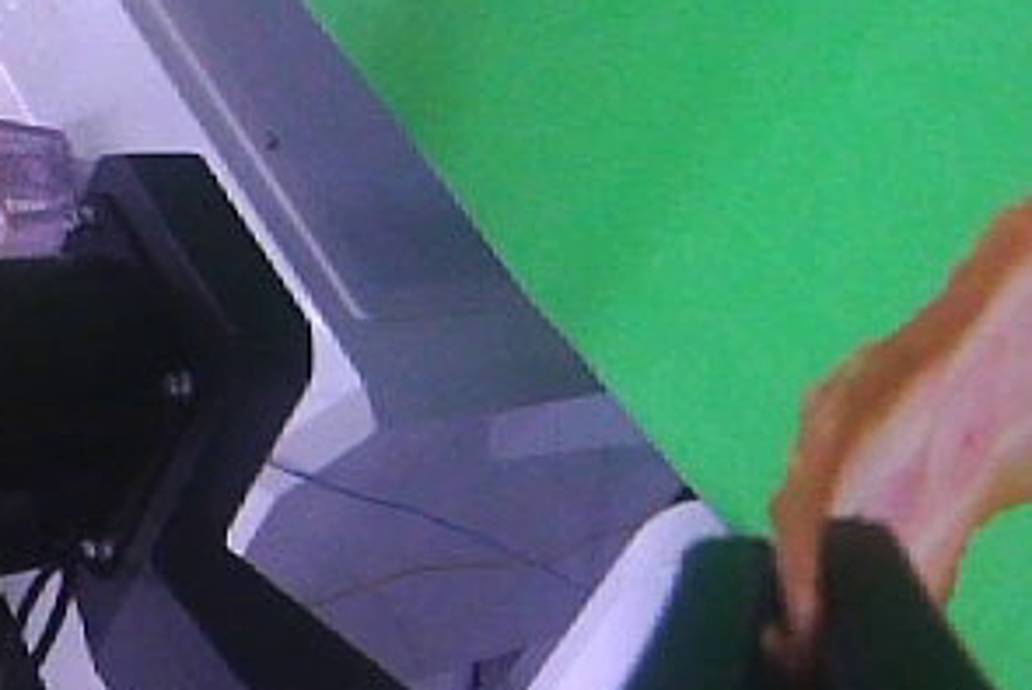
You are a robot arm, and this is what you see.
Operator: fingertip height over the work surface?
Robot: Around 223 millimeters
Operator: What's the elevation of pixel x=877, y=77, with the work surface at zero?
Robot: Around 0 millimeters
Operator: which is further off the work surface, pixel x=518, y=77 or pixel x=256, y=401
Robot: Pixel x=256, y=401
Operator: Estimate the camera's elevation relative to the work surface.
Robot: Around 313 millimeters
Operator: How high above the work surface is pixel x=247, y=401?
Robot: Around 30 millimeters
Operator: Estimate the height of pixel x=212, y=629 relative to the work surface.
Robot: Around 30 millimeters
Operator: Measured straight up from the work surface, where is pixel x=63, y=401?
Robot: Around 78 millimeters
